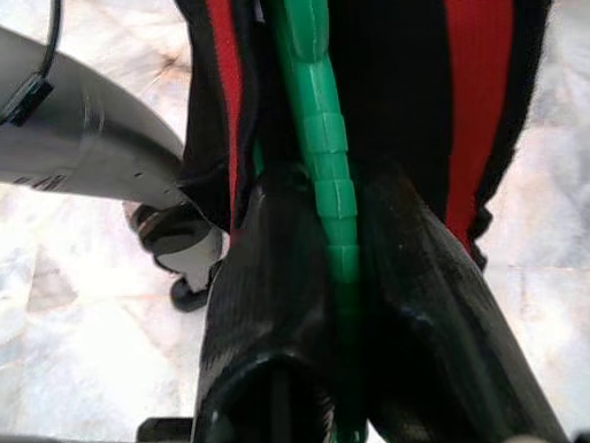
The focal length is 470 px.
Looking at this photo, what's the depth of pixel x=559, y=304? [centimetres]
77.5 centimetres
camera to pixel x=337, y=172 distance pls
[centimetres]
6.8 centimetres
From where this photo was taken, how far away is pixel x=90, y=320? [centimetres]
82.4 centimetres
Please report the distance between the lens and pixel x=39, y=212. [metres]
0.936 metres
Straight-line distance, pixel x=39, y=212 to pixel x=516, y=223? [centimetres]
92.7 centimetres
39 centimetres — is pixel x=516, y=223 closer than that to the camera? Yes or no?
no
